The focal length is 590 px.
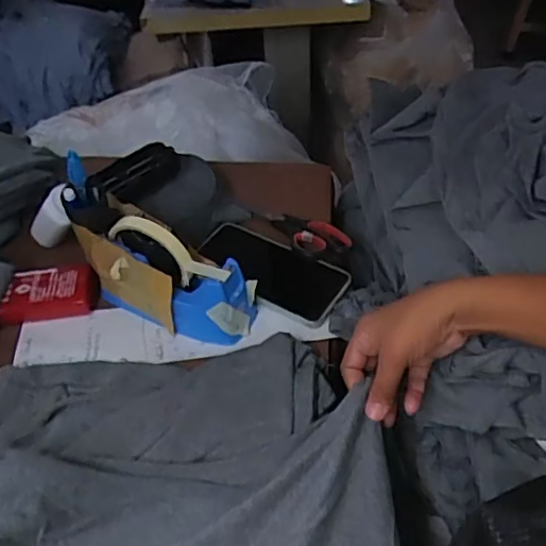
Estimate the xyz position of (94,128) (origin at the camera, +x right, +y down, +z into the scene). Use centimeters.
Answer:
(-27.7, -22.4, 91.4)

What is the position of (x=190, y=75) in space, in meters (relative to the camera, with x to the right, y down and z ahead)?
(-0.142, -0.339, 1.017)

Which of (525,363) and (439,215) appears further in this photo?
(439,215)

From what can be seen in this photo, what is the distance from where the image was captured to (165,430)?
18.88 inches

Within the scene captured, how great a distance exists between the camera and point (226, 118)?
0.900 meters

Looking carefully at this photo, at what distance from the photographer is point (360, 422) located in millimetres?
468

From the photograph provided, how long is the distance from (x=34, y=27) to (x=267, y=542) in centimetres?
182.3

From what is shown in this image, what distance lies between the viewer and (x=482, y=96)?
701 mm

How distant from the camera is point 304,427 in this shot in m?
0.480

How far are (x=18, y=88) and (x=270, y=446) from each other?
5.363 feet

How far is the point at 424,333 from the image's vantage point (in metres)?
0.450

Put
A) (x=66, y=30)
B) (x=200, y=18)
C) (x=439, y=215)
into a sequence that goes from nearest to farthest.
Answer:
1. (x=439, y=215)
2. (x=200, y=18)
3. (x=66, y=30)

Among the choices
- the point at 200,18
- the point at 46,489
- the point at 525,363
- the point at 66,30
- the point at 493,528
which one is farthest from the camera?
the point at 66,30

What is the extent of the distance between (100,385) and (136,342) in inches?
2.52

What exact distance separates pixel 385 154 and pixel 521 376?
1.128 ft

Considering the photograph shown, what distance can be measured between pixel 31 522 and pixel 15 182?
1.289 feet

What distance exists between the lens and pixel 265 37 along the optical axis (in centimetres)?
144.8

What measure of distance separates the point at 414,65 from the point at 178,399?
1.073 metres

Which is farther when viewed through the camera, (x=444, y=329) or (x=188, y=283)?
(x=188, y=283)

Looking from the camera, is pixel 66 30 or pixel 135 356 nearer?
pixel 135 356

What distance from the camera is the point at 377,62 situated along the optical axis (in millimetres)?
1318

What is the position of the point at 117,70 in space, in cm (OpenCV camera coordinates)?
(-48.0, -62.4, 182.3)

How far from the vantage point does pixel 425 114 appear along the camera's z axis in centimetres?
72.7
